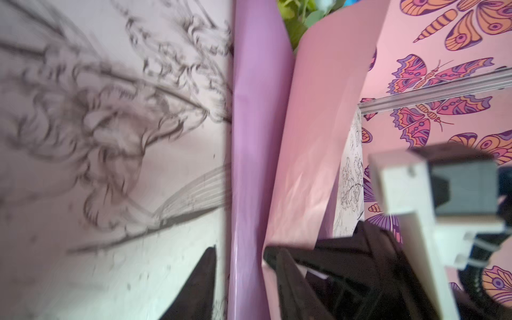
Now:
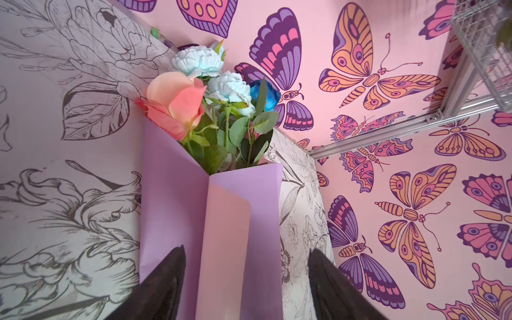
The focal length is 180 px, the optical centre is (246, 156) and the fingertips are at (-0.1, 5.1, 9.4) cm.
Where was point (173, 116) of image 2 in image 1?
out of view
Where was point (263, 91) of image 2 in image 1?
out of view
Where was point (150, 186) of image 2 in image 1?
[246, 30]
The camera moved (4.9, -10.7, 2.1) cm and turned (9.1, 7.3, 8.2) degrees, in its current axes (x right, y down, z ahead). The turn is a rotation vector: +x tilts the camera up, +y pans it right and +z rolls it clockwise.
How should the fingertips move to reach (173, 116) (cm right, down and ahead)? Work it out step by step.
Match in image 1: out of view, so can't triangulate
Depth ~ 19.3 cm
Right of the camera ~ -7.8 cm
Down from the camera ~ -3.9 cm
Offset = (right, down, depth) - fingertips = (-7.8, -3.9, 19.3) - (-0.1, 5.1, 9.4) = (-7.7, -9.0, 9.9) cm
Between the fingers? no
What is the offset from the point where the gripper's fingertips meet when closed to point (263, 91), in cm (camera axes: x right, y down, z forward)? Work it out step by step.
Match in image 1: out of view, so can't triangulate
Depth ~ 27.2 cm
Right of the camera ~ 2.6 cm
Down from the camera ~ -9.2 cm
Offset = (right, down, depth) - fingertips = (2.6, -9.2, 27.2) - (-0.1, 5.1, 9.4) = (2.7, -14.3, 17.8) cm
Between the fingers? no
